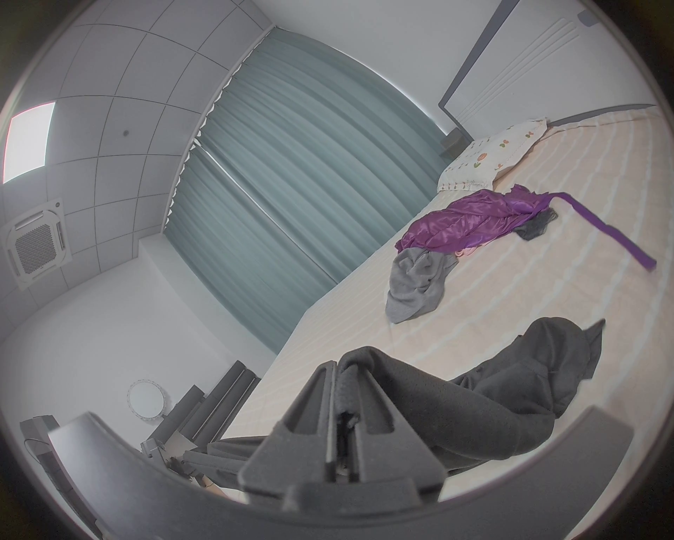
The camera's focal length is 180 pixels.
Question: How far apart are pixel x=249, y=198 and pixel x=277, y=222 in real space, point to point? Report lengths in m.
Answer: 0.42

Question: How far apart are pixel x=282, y=184 and pixel x=457, y=337 in real space, point to point? Report lengths in m.
Answer: 1.82

Question: How far apart are pixel x=452, y=374 and pixel x=216, y=146 in real space, point to point? Report lengths in m.
Answer: 2.61

Question: Which is nearer in depth, pixel x=216, y=146 or pixel x=338, y=118?
Answer: pixel x=338, y=118

Question: Estimate the camera's range to pixel x=277, y=222. Report lengths in m.
Answer: 1.79

Question: Which of pixel x=249, y=198 or pixel x=457, y=337 is the shorter distance from the camera?
Answer: pixel x=457, y=337

